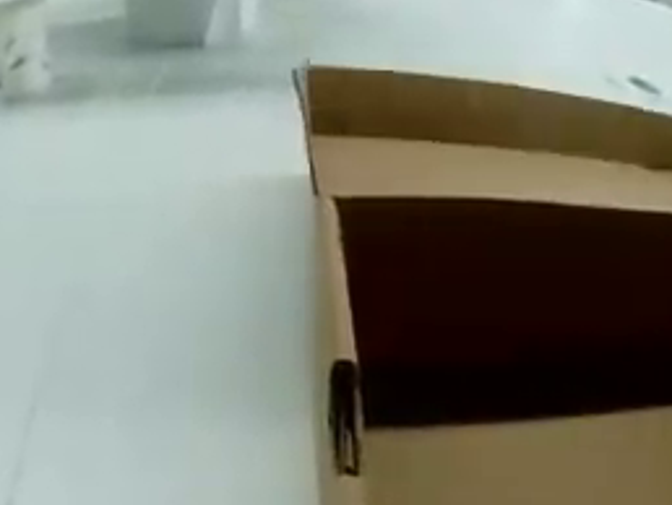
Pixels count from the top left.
Input: Looking at this photo, what's the depth of the point at (35, 272)?
Output: From where the picture was taken, the point at (35, 272) is about 259 mm away.
Input: Does the point at (259, 230) appear closer to the camera than the point at (225, 344) in this picture? Write 1 for yes and 0 for no.
Output: 0
Input: Distance of the point at (134, 456) from the lens?
Output: Looking through the camera, the point at (134, 456) is about 189 mm away.
